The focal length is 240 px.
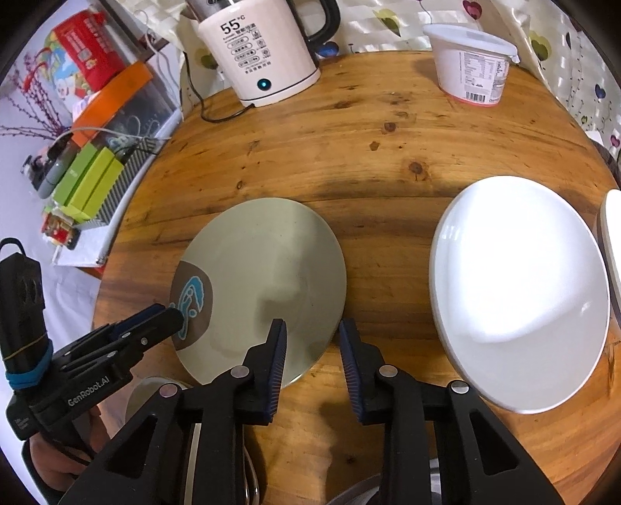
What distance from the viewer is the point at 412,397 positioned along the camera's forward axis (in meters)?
0.061

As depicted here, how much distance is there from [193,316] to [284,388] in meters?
0.092

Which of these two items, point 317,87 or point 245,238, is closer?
point 245,238

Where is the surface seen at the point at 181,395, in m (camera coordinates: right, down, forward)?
(-0.044, 0.045, 0.063)

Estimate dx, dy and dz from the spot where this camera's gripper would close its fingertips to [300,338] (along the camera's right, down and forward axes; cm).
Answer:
(-0.7, 0.9, 0.9)

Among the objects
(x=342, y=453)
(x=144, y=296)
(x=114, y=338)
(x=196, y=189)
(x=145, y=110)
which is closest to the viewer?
(x=342, y=453)

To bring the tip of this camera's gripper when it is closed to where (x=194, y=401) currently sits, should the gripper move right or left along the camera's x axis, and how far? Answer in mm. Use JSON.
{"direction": "left", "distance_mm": 40}

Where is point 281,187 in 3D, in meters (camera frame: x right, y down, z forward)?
(-0.026, -0.071, 0.213)

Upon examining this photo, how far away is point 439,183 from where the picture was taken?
0.540ft

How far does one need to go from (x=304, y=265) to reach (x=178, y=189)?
0.785 feet

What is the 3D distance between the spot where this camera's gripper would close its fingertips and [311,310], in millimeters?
17

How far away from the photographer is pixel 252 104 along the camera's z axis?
1.007 ft

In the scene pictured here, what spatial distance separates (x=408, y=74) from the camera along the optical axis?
0.805ft

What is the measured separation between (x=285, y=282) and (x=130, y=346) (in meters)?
0.118

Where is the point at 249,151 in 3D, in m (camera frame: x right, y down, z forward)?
(-0.073, -0.134, 0.257)

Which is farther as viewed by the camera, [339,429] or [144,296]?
[144,296]

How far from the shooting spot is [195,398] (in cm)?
6.5

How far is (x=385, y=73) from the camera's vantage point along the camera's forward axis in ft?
0.849

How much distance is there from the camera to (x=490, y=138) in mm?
165

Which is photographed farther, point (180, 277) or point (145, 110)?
point (145, 110)

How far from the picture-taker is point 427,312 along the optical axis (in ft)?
0.440

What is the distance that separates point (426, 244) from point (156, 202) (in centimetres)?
34.6

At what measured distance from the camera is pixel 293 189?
0.208 meters

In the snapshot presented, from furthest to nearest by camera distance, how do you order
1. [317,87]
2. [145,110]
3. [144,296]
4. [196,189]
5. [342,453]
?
[145,110], [317,87], [196,189], [144,296], [342,453]

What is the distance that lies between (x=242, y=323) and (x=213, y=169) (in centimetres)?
20.8

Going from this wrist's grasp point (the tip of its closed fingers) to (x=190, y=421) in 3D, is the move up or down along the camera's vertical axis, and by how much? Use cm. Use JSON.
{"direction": "down", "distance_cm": 1.8}

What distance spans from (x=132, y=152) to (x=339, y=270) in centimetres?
56.1
